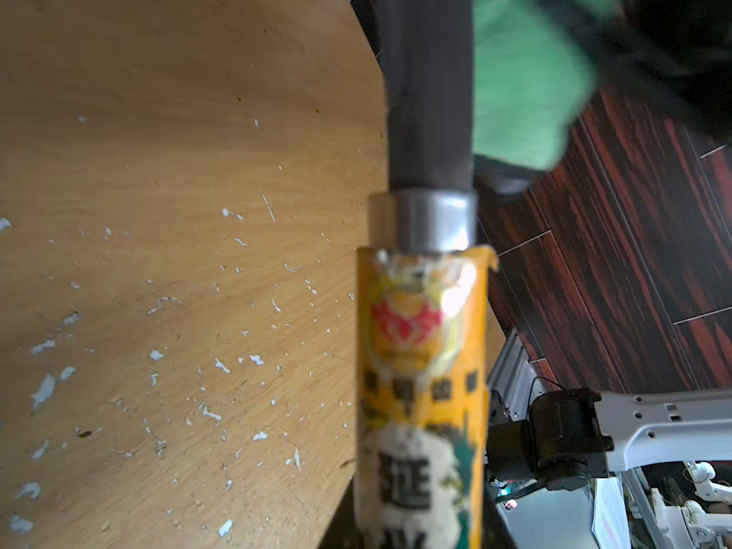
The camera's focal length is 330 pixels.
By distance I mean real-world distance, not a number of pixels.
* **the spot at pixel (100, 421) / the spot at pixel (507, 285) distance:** 61.4 cm
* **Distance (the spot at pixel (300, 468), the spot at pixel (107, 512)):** 10.8 cm
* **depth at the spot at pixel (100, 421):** 18.7 cm
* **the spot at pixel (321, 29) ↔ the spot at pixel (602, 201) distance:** 51.4 cm
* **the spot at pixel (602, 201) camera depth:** 51.0 cm
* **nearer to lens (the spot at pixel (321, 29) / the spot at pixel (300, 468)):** the spot at pixel (300, 468)
